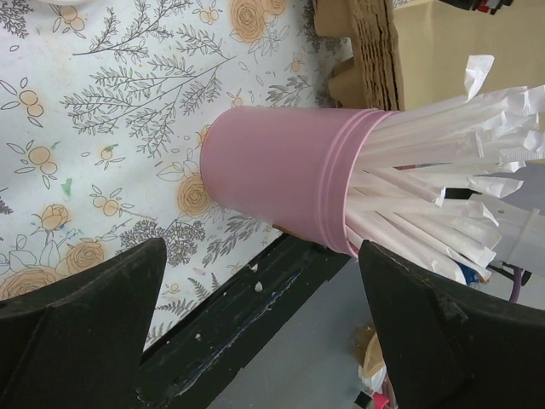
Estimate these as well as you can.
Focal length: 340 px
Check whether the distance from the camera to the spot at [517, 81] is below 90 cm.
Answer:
yes
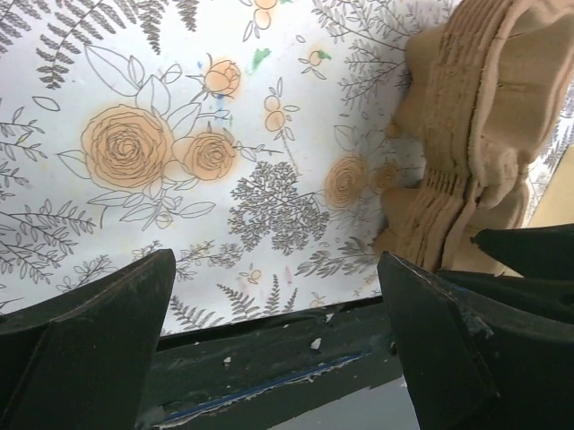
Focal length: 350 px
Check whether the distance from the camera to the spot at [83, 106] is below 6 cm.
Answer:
no
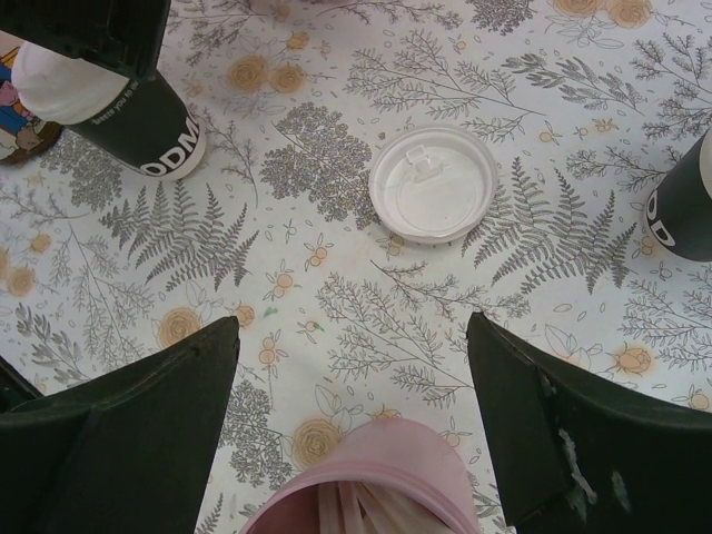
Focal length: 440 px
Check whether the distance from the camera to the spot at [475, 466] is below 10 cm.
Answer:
no
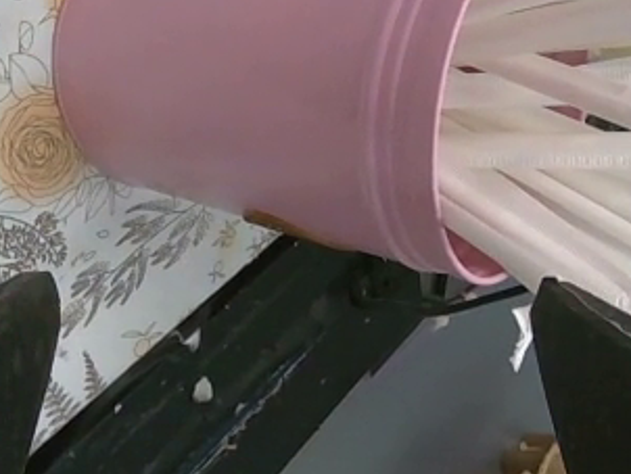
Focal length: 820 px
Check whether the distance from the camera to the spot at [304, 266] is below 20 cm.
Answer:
no
